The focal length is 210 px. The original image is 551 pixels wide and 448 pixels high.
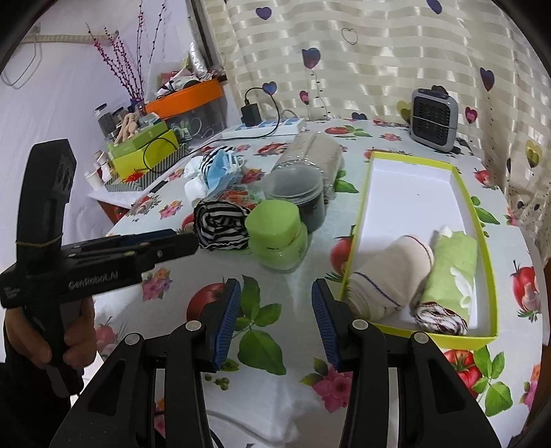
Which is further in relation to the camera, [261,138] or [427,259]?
[261,138]

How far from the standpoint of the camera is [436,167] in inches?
10.15

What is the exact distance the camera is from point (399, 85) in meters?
0.389

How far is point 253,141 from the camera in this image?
54.2 centimetres

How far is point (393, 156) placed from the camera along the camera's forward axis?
28.9 cm

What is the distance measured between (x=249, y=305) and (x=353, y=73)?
1.937 feet

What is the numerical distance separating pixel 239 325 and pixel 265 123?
0.564 m

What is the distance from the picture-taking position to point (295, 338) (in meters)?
0.166

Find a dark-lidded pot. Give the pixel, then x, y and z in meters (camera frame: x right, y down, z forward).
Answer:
(296, 193), at (0.023, -0.039, 0.215)

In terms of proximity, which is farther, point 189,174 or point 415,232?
point 189,174

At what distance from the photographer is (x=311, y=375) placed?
139 millimetres

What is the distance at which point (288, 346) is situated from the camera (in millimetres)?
161

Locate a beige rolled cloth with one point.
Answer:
(389, 276)

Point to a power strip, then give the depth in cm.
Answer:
(265, 126), 55.1 cm

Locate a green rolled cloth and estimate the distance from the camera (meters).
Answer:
(451,269), 0.131 meters

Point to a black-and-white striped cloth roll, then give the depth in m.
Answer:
[220,224], 0.254 m

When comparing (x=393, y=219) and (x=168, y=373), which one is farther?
(x=393, y=219)

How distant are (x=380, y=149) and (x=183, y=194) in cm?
42.2

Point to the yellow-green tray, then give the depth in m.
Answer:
[410,196], 0.254 m

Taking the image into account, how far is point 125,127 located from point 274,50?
2.426 ft

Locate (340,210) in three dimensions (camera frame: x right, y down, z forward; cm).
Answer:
(8.8, -2.8, 27.0)

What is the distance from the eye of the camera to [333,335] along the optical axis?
0.074 meters

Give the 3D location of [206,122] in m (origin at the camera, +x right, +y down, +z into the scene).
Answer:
(-0.246, -0.396, 0.675)
